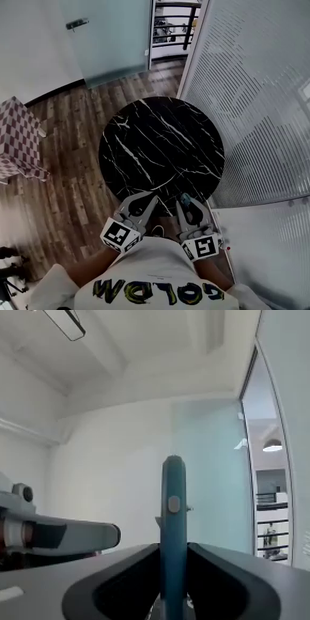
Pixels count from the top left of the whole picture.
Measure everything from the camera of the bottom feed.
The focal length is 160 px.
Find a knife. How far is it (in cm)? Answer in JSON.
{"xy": [173, 527], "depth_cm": 9.6}
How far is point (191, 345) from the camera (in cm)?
237.2
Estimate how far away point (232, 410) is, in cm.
197.5
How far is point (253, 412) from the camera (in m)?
2.119
